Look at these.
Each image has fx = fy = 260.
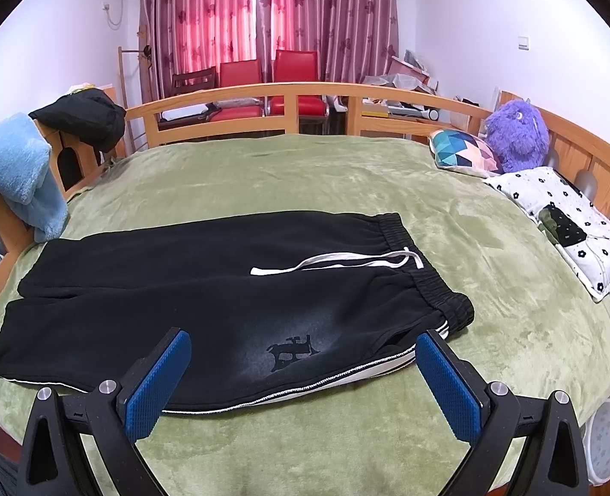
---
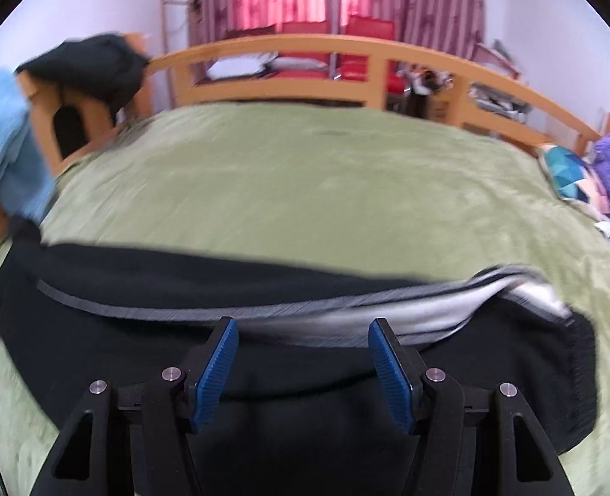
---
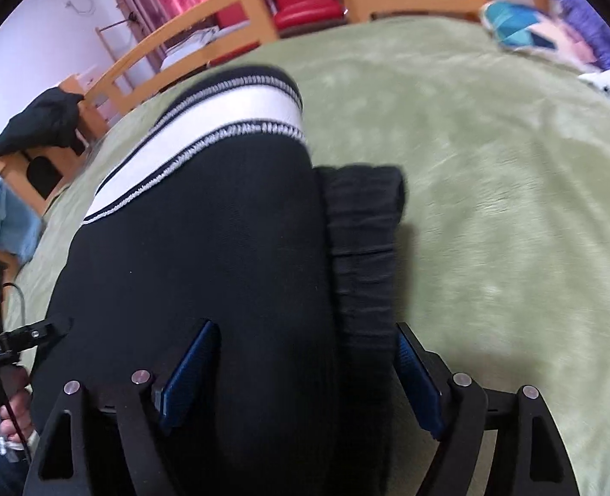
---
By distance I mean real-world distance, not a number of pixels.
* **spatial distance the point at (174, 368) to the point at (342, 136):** 233 millimetres
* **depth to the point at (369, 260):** 114 millimetres
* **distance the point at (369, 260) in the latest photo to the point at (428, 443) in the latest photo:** 92 millimetres
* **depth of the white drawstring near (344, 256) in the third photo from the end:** 444 millimetres
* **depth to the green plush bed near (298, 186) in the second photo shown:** 423 millimetres
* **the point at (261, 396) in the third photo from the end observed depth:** 250 millimetres
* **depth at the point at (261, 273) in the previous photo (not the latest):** 275 millimetres
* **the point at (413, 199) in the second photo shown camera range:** 407 millimetres
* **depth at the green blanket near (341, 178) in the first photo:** 761 millimetres
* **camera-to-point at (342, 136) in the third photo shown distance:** 236 millimetres
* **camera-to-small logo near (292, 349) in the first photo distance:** 314 millimetres
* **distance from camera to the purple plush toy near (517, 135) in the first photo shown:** 789 millimetres
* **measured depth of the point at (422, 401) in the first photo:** 265 millimetres
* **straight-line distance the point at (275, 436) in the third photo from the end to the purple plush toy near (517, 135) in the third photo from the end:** 1303 millimetres
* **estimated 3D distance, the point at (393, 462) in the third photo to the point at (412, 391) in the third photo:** 44 millimetres
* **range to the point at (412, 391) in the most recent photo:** 82 millimetres
